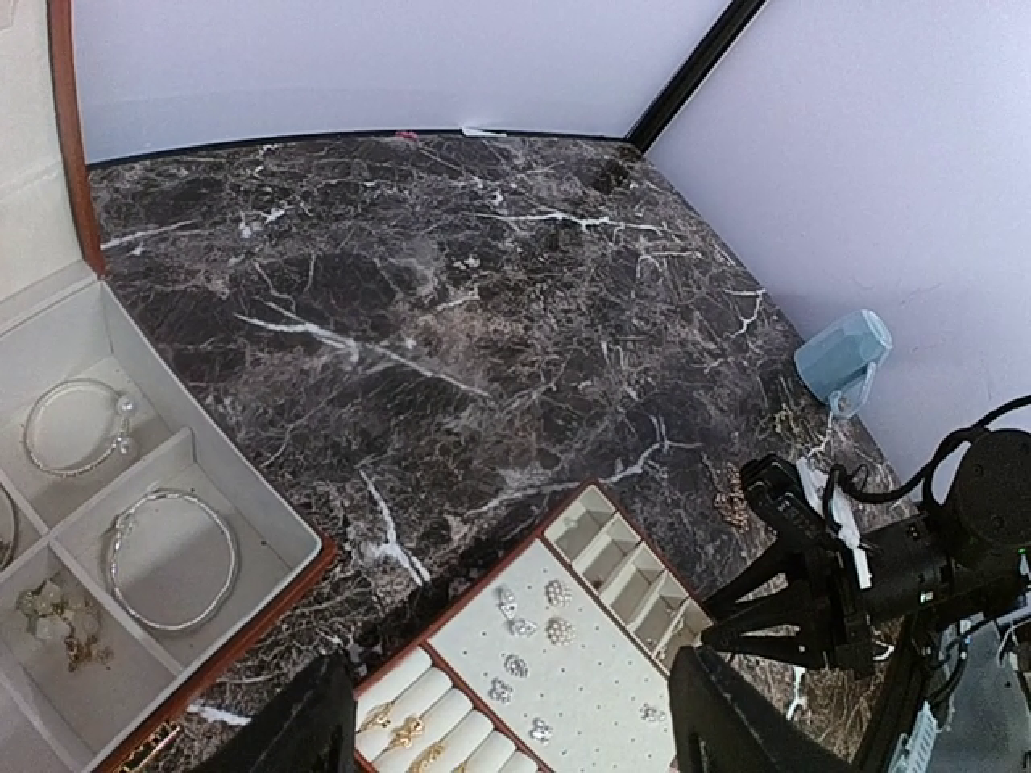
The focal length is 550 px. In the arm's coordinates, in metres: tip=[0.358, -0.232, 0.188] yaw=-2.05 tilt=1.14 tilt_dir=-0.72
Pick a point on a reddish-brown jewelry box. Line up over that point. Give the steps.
Reddish-brown jewelry box: at (81, 717)
Where the gripper would land: (338, 716)
Offset right in the picture ≈ -0.115 m
Offset up in the picture ≈ -0.027 m
Picture right, in the arm's axes = (cos(yaw), sin(yaw)) = (cos(-2.05), sin(-2.05)) = (-0.461, -0.887)
Picture up, in the arm's axes = (-sin(yaw), cos(yaw)) = (0.887, -0.461)
Move = offset right * picture right + offset up * picture up = -0.115 * (-0.461, -0.887) + (-0.027) * (0.887, -0.461) = (0.029, 0.114) m
Target = tip + move = (0.358, -0.232) + (0.029, 0.114) = (0.387, -0.118) m
Length of the move = sqrt(0.029^2 + 0.114^2) = 0.118 m
Already lined up (within 0.02 m)? 0.118 >= 0.02, so no
